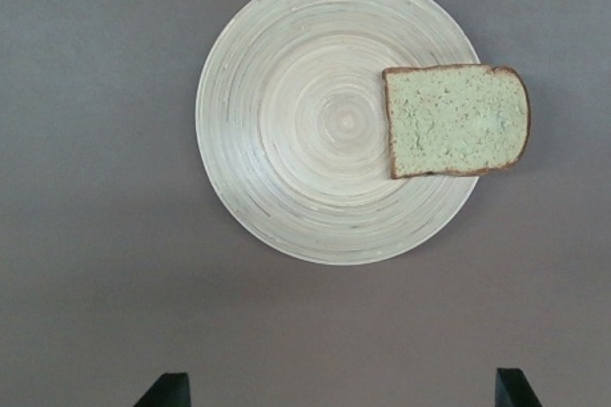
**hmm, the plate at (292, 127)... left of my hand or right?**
From what I can see, left.

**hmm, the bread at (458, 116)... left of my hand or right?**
From what I can see, right.

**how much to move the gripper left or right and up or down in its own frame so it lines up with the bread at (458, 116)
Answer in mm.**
The gripper should go 90 mm right and 100 mm up.

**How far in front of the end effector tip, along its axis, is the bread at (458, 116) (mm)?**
360 mm more.

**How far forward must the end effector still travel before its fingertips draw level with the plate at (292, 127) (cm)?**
Around 40.2 cm to go.

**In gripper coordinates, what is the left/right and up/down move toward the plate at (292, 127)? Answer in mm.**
To center the plate at (292, 127) on the tool axis, the gripper moves 83 mm left and 90 mm up.

